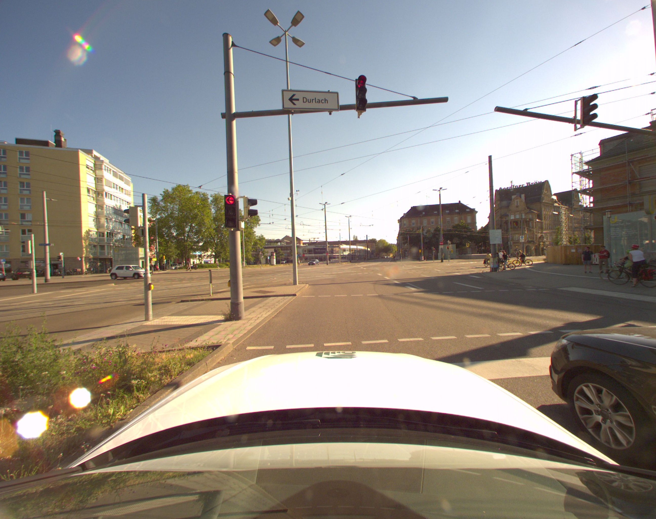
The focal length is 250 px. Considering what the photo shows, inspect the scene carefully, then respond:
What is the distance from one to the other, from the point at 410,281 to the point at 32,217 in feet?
211

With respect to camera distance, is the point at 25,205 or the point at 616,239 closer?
the point at 616,239

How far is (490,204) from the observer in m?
22.2

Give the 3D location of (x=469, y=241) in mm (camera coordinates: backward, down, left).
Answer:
(-78001, -5304, -43604)

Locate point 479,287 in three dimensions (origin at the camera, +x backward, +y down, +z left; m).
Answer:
(-12.48, 1.48, -7.48)

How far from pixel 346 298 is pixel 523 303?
19.5ft

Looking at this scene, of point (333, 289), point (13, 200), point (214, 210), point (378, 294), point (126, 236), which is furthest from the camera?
point (214, 210)

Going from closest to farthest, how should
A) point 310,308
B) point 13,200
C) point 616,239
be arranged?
point 310,308 → point 616,239 → point 13,200

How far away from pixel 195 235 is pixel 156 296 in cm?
5138

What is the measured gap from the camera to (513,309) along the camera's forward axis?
717 cm

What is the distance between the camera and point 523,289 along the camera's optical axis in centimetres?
1161

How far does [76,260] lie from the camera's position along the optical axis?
4502 cm

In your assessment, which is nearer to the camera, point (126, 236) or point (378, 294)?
point (378, 294)

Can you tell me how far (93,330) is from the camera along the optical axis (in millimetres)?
6142

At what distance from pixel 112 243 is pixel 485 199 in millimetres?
68462

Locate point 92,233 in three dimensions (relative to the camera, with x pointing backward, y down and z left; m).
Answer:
(-48.27, -4.69, 47.26)

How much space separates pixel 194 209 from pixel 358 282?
50.1 m

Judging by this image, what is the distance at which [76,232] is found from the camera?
44.9 meters

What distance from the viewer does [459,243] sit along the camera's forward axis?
77.8m

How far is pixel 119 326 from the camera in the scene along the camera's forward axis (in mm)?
6405

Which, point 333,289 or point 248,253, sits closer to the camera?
point 333,289

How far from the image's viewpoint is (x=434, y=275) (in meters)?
19.4

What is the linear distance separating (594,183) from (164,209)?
7884 cm
